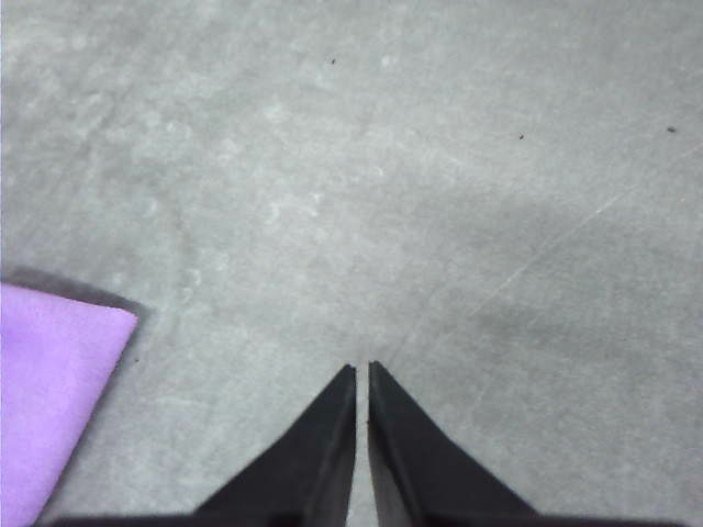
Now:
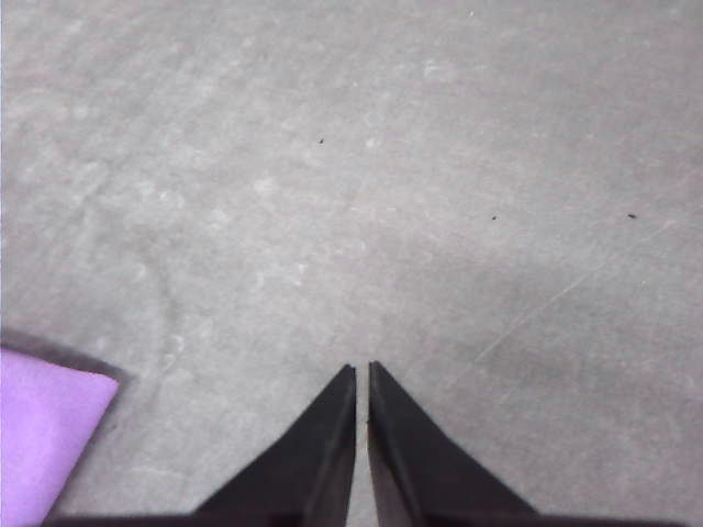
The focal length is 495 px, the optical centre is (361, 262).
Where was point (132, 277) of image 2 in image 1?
[144, 211]
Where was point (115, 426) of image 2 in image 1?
[137, 359]
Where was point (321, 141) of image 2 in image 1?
[332, 61]
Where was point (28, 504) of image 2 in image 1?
[54, 436]
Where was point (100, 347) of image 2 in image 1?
[117, 282]
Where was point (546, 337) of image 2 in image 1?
[577, 261]
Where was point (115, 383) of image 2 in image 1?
[134, 317]
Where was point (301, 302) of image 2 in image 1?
[318, 232]
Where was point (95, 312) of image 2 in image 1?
[109, 248]
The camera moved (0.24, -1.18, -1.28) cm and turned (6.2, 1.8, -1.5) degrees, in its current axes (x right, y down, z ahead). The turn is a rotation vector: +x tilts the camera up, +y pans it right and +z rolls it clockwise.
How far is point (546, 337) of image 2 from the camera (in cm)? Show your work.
In image 1: (577, 261)
Lens distortion: small
Corrected for the turn = (577, 261) rotated by (-6.2, -1.8, 1.5) degrees = (559, 320)
Parallax in y = 320 − 337 = -17 px
Pixels from centre = 320 − 262 = 58 px
Depth = (focal length × move down − pixels from centre × move ahead) / parallax = (495 × (-1.18) − 58 × (-1.28)) / (-17) = (-584.1 − (-74.24)) / (-17) = -509.86 / (-17) = 30.0 cm
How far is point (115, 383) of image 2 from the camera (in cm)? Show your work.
In image 1: (134, 317)
Lens distortion: small
Corrected for the turn = (134, 317) rotated by (-6.2, -1.8, 1.5) degrees = (109, 367)
Parallax in y = 367 − 383 = -16 px
Pixels from centre = 367 − 262 = 105 px
Depth = (focal length × move down − pixels from centre × move ahead) / parallax = (495 × (-1.18) − 105 × (-1.28)) / (-16) = (-584.1 − (-134.4)) / (-16) = -449.7 / (-16) = 28.1 cm
